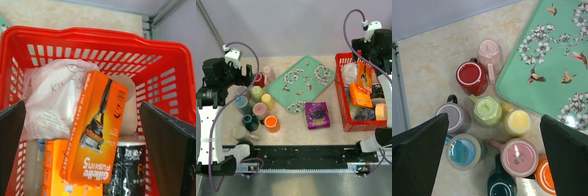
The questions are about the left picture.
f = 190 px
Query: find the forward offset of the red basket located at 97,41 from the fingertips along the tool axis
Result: Around 6.6 inches
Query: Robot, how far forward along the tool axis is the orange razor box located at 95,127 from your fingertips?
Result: Around 2.4 inches
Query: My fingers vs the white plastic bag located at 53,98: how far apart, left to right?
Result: Left by 2.1 inches
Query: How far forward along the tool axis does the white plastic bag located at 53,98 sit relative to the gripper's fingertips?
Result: Around 4.0 inches
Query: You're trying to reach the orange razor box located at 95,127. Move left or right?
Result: Right
